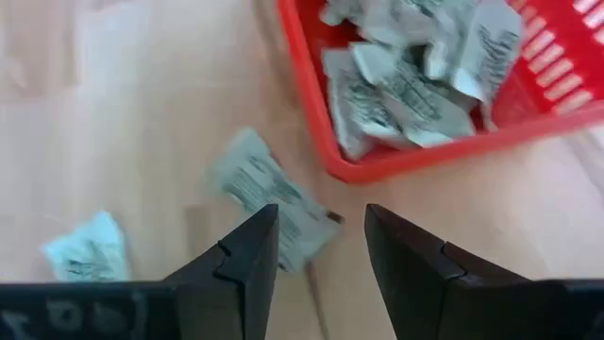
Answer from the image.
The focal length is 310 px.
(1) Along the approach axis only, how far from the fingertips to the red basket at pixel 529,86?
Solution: 3.9 cm
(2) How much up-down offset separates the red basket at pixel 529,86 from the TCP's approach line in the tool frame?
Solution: 4.3 cm up
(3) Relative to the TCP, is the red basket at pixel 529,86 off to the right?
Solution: Yes
